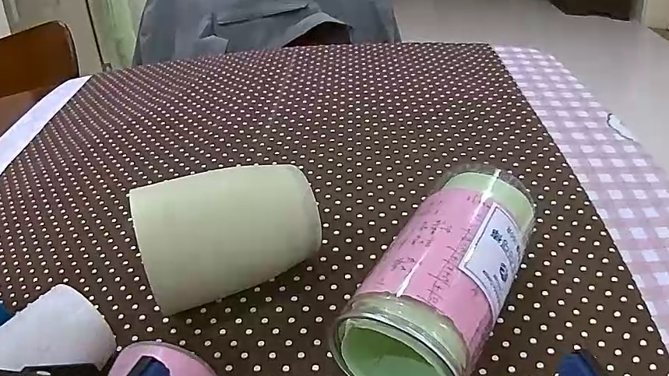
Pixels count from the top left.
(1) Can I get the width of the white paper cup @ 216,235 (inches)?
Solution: 2.8in.
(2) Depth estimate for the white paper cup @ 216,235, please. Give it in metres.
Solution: 0.252m.
